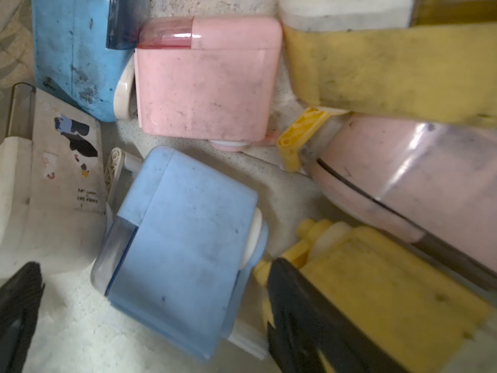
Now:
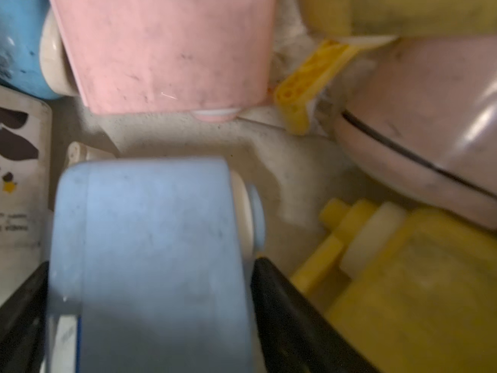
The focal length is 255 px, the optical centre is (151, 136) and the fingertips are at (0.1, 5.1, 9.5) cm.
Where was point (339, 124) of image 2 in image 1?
[315, 166]
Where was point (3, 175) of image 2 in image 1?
[81, 165]
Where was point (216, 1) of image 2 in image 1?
[240, 75]
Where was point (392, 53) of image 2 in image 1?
[348, 121]
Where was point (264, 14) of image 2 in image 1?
[268, 87]
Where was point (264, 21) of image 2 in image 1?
[267, 91]
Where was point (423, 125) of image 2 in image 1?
[363, 170]
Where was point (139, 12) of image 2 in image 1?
[192, 74]
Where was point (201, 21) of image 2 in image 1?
[229, 85]
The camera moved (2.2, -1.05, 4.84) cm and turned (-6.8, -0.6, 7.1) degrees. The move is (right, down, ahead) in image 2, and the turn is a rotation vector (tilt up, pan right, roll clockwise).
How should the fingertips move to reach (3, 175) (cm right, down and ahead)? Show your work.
Match in image 1: (81, 165)
Lens distortion: small
Without the rotation = (81, 165) rotated by (6.8, 0.6, -7.1) degrees = (87, 143)
Disparity in x = 87 − 3 = 84 px
Pixels from centre = 87 − 151 = -64 px
Depth = (focal length × move right − pixels from centre × move ahead) ÷ disparity = (255 × 2.2 − (-64) × 4.84) ÷ 84 = (561 − (-309.76)) ÷ 84 = 870.76 ÷ 84 = 10.4 cm
Right of the camera = (x − centre x) × depth ÷ focal length = (3 − 151) × 10.4 ÷ 255 = -6.0 cm
Down from the camera = (y − centre y) × depth ÷ focal length = (175 − 136) × 10.4 ÷ 255 = 1.6 cm
From the fingertips = (right, down, depth) − fingertips = (-6.0, 1.6, 10.4) − (0.1, 5.1, 9.5) = (-6.1, -3.5, 0.9) cm
Is that point where the fingertips would close? no
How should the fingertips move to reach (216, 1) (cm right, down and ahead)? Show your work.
Match in image 1: (240, 75)
Lens distortion: small, but non-square pixels can throw off triangulation
Estimated depth ≈ 8.1 cm
Right of the camera ≈ 2.1 cm
Down from the camera ≈ -4.0 cm
From the fingertips = (right, down, depth) − fingertips = (2.1, -4.0, 8.1) − (0.1, 5.1, 9.5) = (2.0, -9.1, -1.4) cm
Is that point where the fingertips would close? no
